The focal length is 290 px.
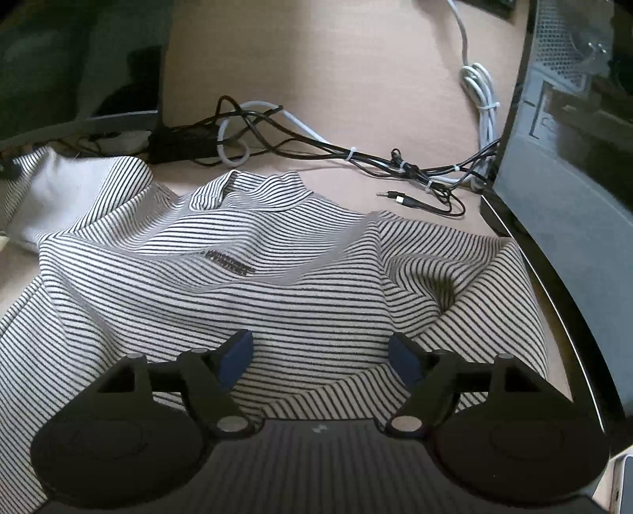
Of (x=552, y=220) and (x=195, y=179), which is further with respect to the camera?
(x=195, y=179)

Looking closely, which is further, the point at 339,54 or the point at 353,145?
the point at 353,145

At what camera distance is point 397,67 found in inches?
12.71

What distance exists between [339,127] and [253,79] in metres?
0.151

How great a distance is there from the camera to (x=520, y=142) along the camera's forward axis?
0.260 metres

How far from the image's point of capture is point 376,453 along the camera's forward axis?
0.048 metres

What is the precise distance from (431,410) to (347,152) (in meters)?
0.375

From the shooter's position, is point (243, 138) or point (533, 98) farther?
point (243, 138)

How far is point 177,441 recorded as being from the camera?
48 mm

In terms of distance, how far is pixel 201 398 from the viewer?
0.218 feet

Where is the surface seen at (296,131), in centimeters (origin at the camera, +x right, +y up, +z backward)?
(-3.5, 19.4, -38.2)

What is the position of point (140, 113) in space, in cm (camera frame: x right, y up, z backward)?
(-17.0, 14.7, -20.9)

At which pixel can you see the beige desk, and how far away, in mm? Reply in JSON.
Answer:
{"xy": [356, 78], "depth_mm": 344}

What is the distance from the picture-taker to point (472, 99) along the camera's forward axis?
322 millimetres

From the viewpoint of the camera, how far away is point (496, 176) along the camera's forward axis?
1.037 ft

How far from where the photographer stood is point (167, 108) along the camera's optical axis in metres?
0.391

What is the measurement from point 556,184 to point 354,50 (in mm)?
304

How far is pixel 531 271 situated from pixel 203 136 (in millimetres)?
439
